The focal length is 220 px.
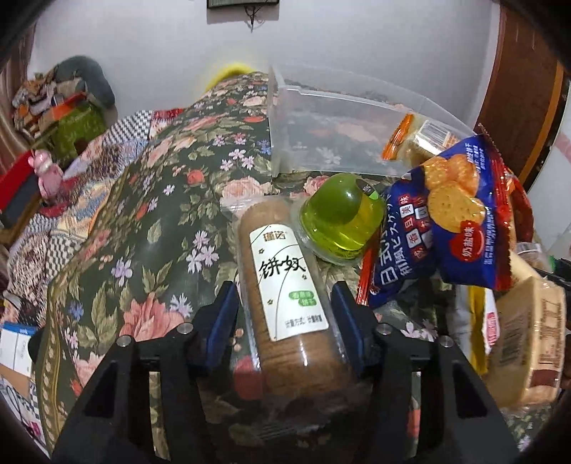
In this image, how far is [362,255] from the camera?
133 mm

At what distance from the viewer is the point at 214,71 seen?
1.012 metres

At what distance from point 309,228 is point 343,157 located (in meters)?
0.083

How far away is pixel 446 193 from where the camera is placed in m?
0.076

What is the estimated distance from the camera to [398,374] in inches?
1.96

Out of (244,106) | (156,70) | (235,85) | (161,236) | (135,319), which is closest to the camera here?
(135,319)

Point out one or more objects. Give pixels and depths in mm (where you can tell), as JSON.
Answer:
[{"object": "floral bedspread", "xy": [142, 221], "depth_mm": 153}, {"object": "brown biscuit roll", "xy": [285, 296], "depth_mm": 91}, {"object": "green jelly cup", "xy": [339, 221], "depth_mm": 122}, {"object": "clear plastic bin", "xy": [342, 106]}, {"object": "blue cracker bag", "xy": [439, 221], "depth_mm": 76}]

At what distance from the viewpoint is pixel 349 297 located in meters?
0.095

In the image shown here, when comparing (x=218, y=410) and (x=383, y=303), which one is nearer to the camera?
(x=218, y=410)

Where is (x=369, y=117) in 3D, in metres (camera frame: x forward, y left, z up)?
(0.141, -0.063, 0.085)

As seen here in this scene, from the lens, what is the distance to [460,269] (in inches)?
2.69

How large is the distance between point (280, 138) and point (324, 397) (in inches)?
6.29

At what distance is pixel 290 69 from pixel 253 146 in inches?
5.00

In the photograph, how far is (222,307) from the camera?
0.089 m

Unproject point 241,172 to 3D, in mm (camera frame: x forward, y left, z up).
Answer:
(183, 39, 50)

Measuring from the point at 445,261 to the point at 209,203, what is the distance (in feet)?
0.505

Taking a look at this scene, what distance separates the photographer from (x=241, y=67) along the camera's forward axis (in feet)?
3.379

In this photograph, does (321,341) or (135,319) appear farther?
(135,319)
